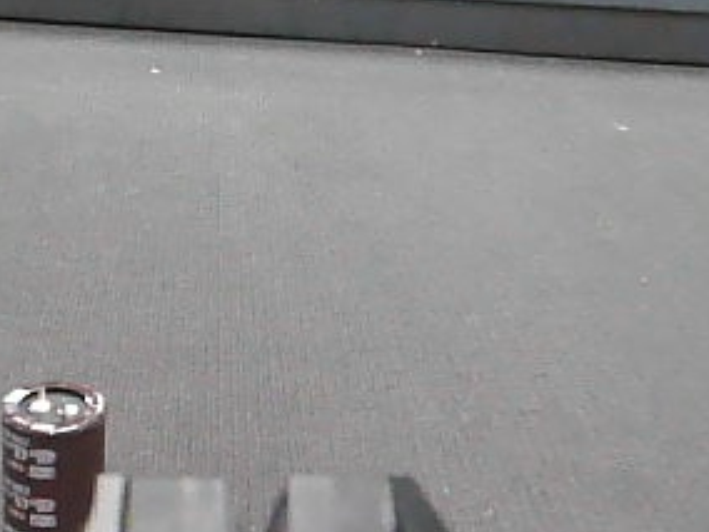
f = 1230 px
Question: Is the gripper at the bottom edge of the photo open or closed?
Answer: The gripper appears to be open, as there is a gap between its two fingers.

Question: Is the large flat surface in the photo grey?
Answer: Yes, the large flat surface is grey.

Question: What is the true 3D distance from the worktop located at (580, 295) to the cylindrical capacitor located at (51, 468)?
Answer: roughly 29.4 cm

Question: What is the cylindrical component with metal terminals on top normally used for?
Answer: It is normally used to store and release electrical charge in a circuit.

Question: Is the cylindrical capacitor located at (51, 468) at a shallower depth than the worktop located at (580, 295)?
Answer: yes

